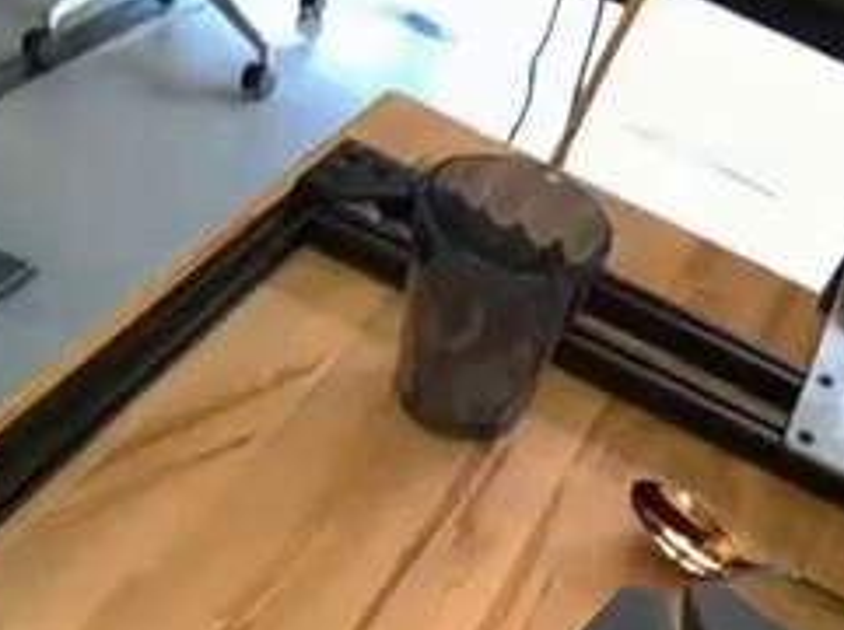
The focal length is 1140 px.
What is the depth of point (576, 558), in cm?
52.2
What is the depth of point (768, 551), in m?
0.559
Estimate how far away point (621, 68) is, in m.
2.740
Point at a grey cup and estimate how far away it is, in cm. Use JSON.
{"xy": [492, 295], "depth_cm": 49.8}
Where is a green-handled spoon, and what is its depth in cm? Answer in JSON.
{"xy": [793, 582], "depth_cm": 55.0}
